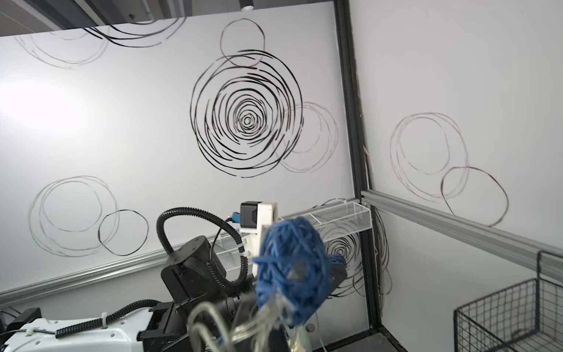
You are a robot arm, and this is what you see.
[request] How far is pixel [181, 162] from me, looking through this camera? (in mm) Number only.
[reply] 636
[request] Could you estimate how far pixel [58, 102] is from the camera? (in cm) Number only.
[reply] 53.0
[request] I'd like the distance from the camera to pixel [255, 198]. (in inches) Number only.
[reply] 28.1
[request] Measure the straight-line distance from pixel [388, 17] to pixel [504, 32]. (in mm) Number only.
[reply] 243
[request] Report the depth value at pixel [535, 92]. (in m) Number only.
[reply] 0.391
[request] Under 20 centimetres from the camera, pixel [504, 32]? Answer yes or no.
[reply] no
